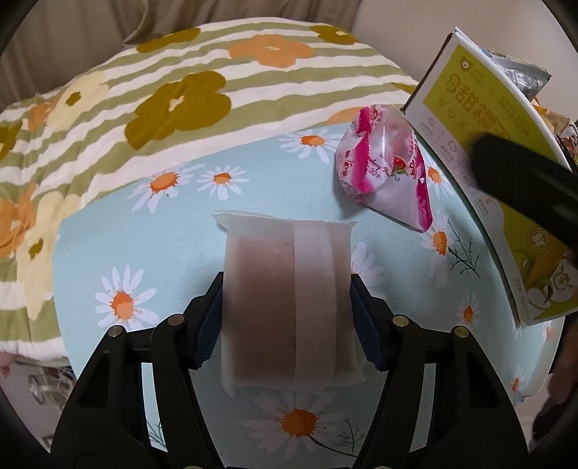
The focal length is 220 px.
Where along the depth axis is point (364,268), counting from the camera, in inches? 5.5
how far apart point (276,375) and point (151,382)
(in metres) 0.081
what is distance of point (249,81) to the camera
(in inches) 19.5
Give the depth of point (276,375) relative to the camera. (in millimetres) 83
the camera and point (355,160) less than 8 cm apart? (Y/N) N
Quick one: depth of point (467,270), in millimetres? 152
